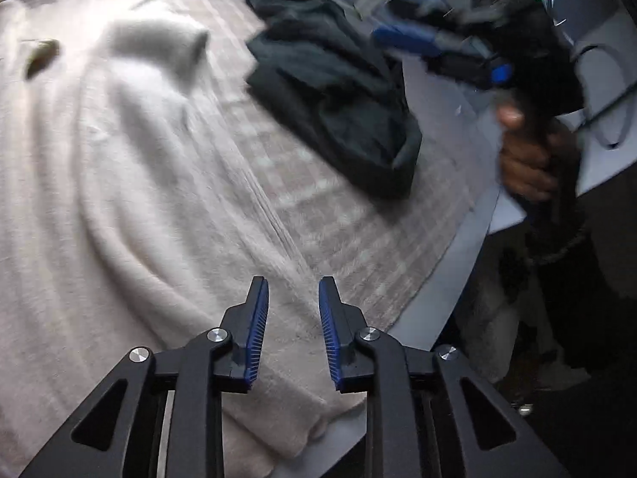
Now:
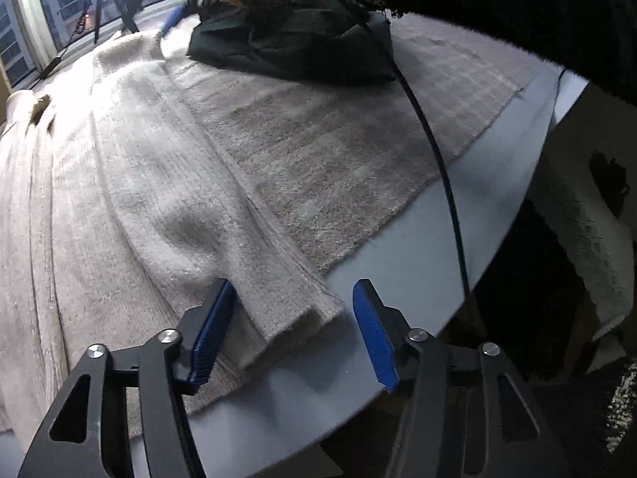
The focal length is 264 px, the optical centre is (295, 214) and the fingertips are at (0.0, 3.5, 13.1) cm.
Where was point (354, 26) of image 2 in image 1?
[405, 147]
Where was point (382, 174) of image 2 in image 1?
[390, 293]
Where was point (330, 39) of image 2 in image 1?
[388, 159]
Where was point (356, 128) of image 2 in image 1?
[381, 247]
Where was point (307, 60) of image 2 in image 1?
[363, 166]
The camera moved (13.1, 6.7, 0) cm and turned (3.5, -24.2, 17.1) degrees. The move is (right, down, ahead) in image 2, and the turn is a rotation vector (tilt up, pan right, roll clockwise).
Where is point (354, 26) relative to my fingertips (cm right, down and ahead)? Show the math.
Match in image 1: (405, 147)
Lens distortion: noticeable, but triangulation still works here
Without the rotation = (405, 147) rotated by (-3.5, 24.2, -17.1) degrees = (535, 88)
Disparity in x = 535 − 354 = 181 px
Pixels from centre = 535 − 295 = 240 px
Depth = (focal length × move right − pixels from centre × move ahead) / disparity = (264 × 13.1 − 240 × 0) / 181 = (3458.4 − 0) / 181 = 3458.4 / 181 = 19.1 cm
Right of the camera ≈ 5.4 cm
Down from the camera ≈ -17.1 cm
From the fingertips = (right, down, depth) − fingertips = (5.4, -17.1, 19.1) − (0.0, 3.5, 13.1) = (5.4, -20.6, 6.0) cm
Between the fingers? no
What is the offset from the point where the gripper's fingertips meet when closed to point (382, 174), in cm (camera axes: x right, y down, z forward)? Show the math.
Match in image 1: (390, 293)
Lens distortion: small
Without the rotation = (390, 293) rotated by (-3.5, 24.2, -17.1) degrees = (586, 277)
Disparity in x = 586 − 382 = 204 px
Pixels from centre = 586 − 295 = 291 px
Depth = (focal length × move right − pixels from centre × move ahead) / disparity = (264 × 13.1 − 291 × 0) / 204 = (3458.4 − 0) / 204 = 3458.4 / 204 = 17.0 cm
Right of the camera ≈ 5.9 cm
Down from the camera ≈ -2.7 cm
From the fingertips = (right, down, depth) − fingertips = (5.9, -2.7, 17.0) − (0.0, 3.5, 13.1) = (5.9, -6.2, 3.9) cm
Between the fingers? no
